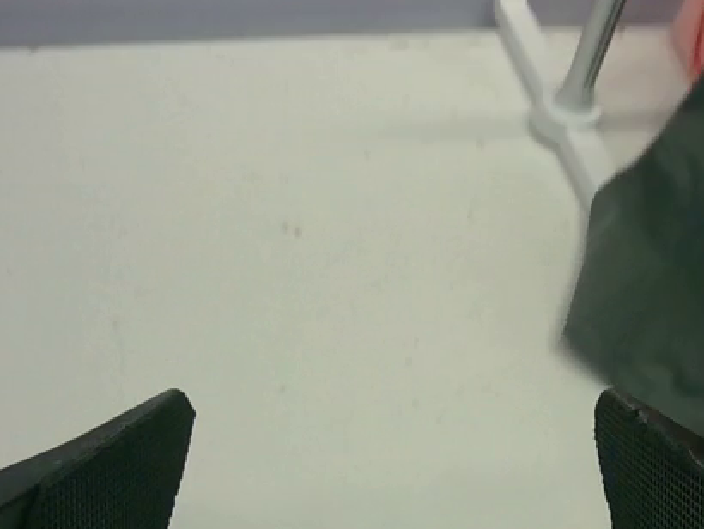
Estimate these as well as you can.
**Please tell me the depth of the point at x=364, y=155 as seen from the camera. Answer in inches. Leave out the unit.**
22

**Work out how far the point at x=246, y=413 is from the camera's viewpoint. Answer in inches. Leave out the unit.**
17

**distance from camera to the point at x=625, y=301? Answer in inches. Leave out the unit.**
18

